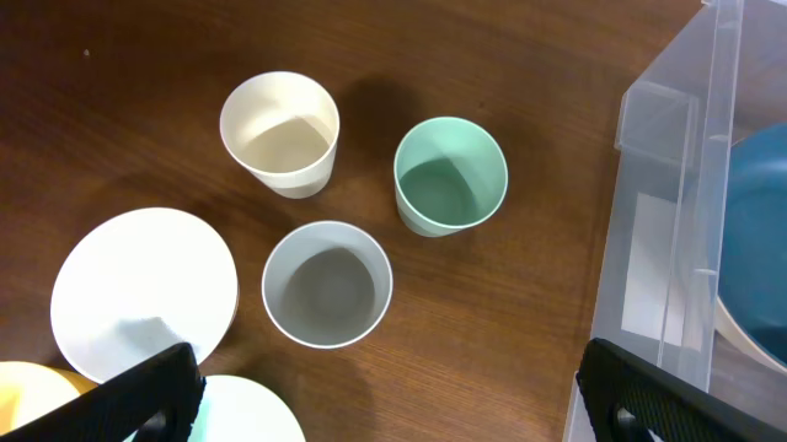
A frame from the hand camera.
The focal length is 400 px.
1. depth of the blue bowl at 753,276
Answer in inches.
13.7
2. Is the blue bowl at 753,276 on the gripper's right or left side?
right
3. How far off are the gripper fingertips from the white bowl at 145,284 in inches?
11.4
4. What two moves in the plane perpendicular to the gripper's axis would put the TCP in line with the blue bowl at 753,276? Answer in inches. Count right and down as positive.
12.4, 4.9
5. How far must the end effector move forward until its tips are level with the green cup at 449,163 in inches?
9.7
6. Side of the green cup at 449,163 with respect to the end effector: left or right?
right
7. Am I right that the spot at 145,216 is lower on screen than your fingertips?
no
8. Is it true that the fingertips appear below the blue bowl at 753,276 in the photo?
yes
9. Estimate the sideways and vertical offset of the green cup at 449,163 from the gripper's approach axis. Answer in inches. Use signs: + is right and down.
1.8, 1.2
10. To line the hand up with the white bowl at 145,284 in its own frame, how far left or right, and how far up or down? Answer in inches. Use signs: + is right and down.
-7.7, 4.2
